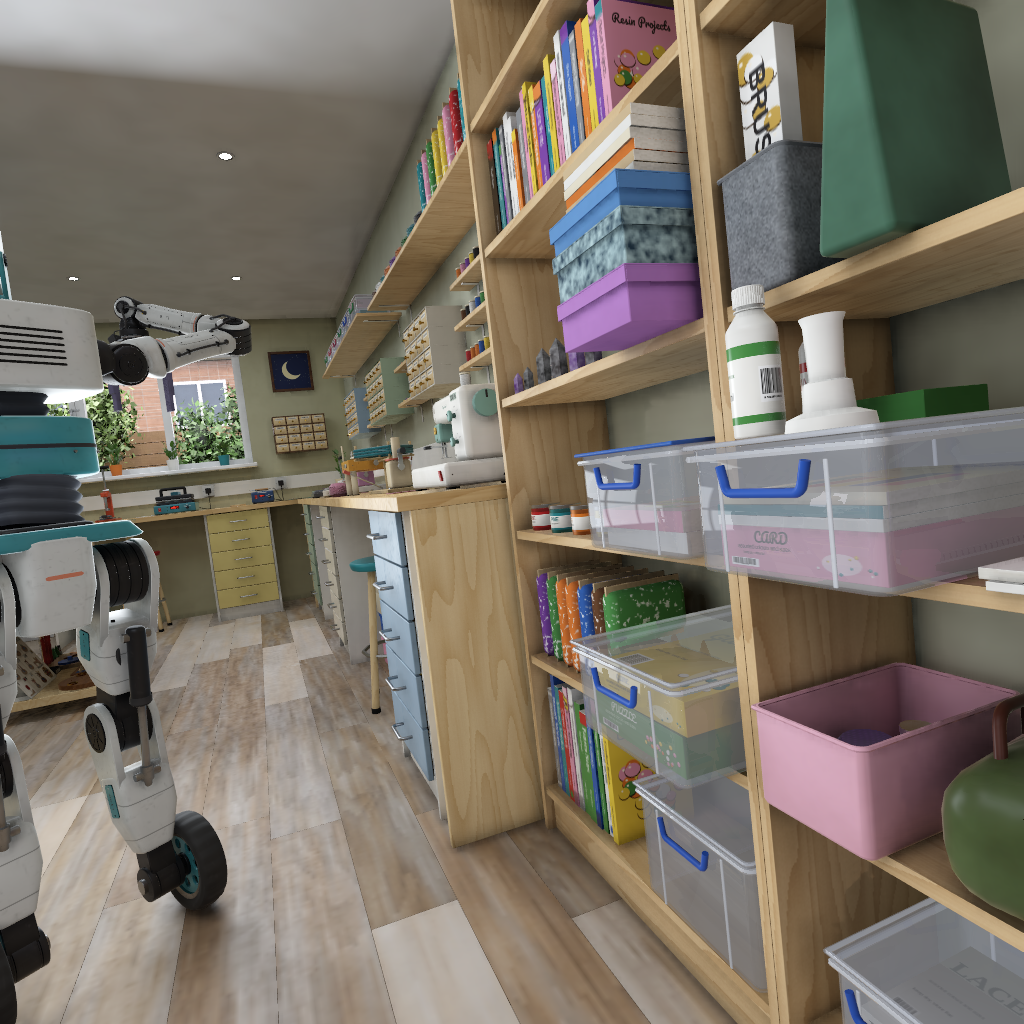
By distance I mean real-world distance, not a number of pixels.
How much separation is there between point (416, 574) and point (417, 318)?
4.498 ft

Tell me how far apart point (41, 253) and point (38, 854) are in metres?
3.670

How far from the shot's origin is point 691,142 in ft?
2.707

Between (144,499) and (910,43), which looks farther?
(144,499)

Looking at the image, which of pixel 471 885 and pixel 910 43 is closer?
pixel 910 43

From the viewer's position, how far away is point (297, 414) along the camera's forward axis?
5662 millimetres

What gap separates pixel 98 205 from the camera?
319.9 cm

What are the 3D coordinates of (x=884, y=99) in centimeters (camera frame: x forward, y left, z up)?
(58.0, -32.9, 36.4)

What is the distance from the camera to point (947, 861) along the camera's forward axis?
67.7 centimetres

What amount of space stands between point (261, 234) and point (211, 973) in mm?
3635

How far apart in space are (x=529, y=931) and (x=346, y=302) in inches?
186.83

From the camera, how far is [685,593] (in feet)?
4.767

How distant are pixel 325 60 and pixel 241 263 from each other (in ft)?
7.098

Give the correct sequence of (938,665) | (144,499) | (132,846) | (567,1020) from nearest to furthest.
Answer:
(938,665) < (567,1020) < (132,846) < (144,499)

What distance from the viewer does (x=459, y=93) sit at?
72.30 inches

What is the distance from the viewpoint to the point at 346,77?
2427mm

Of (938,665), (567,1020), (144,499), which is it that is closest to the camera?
(938,665)

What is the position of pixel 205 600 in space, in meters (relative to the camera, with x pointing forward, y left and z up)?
(5.424, 2.530, -0.730)

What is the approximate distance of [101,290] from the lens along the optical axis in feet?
14.432

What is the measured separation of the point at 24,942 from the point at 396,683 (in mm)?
1006

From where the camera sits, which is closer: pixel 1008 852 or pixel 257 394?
pixel 1008 852

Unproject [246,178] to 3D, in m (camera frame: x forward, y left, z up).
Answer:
(3.100, 1.252, 1.573)

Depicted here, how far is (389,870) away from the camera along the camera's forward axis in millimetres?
1530
